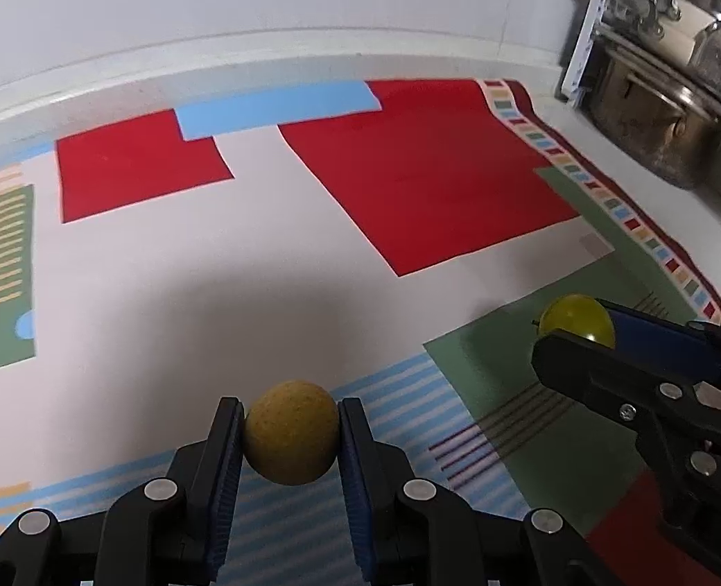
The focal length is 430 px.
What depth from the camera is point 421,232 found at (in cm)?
23.3

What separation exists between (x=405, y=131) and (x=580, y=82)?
344mm

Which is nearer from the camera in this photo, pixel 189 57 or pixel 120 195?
pixel 120 195

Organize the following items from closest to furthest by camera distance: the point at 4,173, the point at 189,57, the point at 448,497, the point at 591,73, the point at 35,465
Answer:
1. the point at 448,497
2. the point at 35,465
3. the point at 4,173
4. the point at 189,57
5. the point at 591,73

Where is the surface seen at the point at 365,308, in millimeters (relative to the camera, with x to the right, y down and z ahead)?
(2, 7, 191)

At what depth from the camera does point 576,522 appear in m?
0.139

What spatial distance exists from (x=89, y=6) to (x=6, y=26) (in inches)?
2.30

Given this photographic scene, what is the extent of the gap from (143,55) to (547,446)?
0.331 m

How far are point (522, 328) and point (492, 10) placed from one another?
1.163 feet

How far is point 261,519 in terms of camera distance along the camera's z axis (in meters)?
0.122

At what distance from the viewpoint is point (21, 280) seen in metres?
0.160

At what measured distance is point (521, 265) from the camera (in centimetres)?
23.3

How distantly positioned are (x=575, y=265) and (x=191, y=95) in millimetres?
283

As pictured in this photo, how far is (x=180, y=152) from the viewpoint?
240 mm

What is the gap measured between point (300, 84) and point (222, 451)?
0.966ft

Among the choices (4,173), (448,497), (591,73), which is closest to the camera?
(448,497)

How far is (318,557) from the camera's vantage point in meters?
0.118

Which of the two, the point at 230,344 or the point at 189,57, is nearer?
the point at 230,344

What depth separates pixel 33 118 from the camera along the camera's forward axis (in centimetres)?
20.4

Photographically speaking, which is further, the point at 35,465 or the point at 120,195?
the point at 120,195

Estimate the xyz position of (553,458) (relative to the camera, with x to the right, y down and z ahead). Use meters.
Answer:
(0.084, 0.067, 0.157)

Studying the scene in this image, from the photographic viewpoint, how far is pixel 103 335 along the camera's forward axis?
15.4 cm

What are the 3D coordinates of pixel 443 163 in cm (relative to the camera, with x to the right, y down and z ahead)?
(6.0, -9.0, 28.6)
